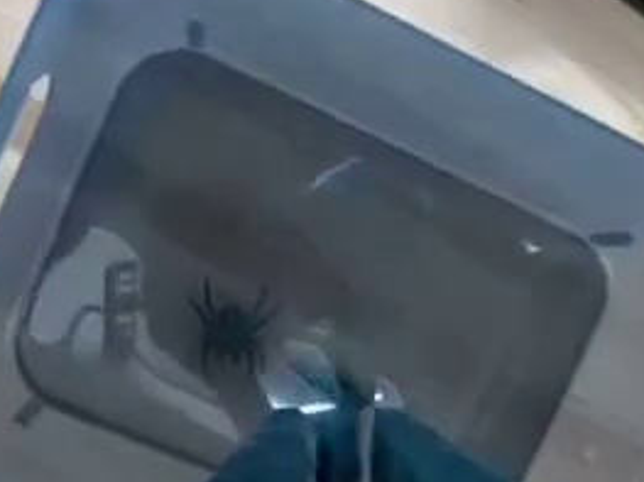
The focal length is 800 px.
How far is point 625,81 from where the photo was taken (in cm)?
27.5

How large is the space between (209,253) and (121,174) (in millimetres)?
36

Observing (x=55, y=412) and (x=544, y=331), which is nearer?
(x=55, y=412)

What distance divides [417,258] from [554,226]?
0.048 m

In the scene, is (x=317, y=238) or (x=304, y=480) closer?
(x=304, y=480)

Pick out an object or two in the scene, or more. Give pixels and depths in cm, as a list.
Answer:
- black spider (236, 319): 25.2 cm

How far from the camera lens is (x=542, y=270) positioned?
27.1 cm

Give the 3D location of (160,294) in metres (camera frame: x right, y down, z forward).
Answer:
(-0.051, 0.017, 0.248)

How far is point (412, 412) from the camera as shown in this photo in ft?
0.868

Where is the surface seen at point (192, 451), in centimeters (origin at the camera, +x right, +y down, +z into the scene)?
(-4.2, 6.8, 25.2)

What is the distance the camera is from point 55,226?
0.795 ft

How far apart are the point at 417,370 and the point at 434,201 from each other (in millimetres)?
56

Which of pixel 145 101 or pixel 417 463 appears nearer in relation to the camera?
pixel 417 463

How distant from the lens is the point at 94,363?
245 millimetres

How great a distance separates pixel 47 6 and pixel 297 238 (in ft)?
0.370

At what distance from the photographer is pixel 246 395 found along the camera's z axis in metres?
0.253

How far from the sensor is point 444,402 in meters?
0.266

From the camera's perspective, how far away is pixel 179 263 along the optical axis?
25.0cm
